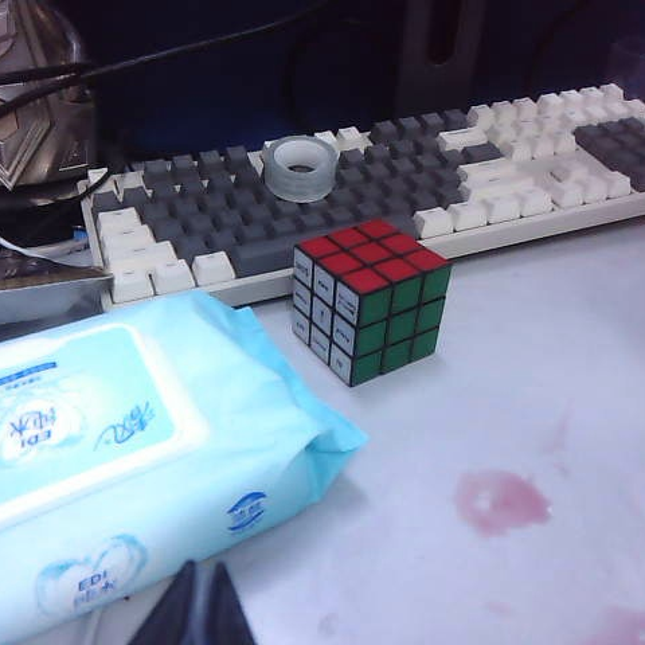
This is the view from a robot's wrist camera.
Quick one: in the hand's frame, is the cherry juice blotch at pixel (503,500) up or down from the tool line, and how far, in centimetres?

down: 10.8

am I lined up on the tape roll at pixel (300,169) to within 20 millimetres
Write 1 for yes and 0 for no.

0

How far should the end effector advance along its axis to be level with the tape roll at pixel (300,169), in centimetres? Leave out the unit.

34.6

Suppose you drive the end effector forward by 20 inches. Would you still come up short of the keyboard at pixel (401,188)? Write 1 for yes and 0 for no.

0

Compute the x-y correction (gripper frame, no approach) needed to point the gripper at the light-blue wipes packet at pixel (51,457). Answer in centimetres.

left: 6.3, down: 6.0

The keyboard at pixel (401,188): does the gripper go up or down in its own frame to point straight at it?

down

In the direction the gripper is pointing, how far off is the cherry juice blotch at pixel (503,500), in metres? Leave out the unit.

0.123

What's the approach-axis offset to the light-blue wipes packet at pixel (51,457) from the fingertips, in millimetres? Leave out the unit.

93

